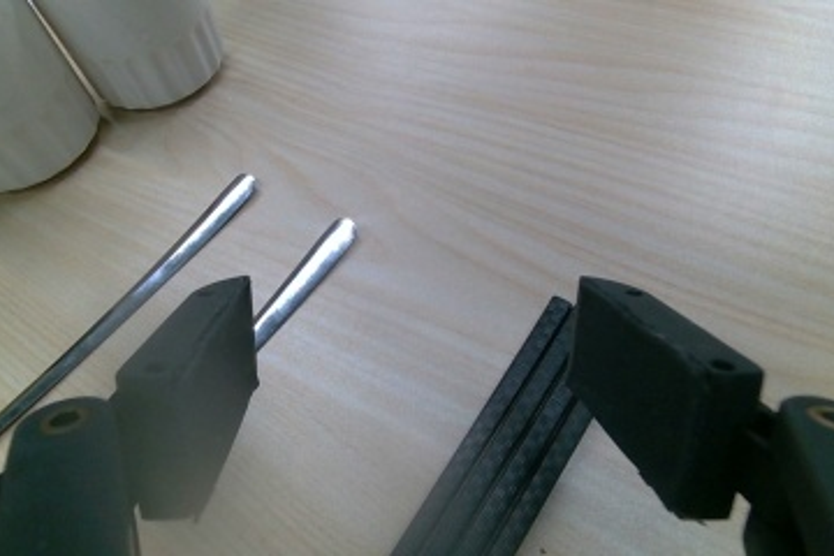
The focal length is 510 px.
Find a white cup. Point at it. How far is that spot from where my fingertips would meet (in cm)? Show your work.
Where the fingertips would meet: at (410, 306), depth ≈ 11.2 cm
White cup: at (144, 42), depth ≈ 19.4 cm
Ahead = object depth − fingertip depth = 19.4 − 11.2 = 8.2 cm
Right of the fingertips ≈ -9.6 cm
Down from the fingertips ≈ -9.7 cm
Total distance = √(ahead² + right² + down²) = √(8.2² + (-9.6)² + (-9.7)²) = 15.9 cm
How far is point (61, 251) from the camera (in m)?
0.185
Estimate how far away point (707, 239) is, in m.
0.158
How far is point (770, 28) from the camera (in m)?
0.207
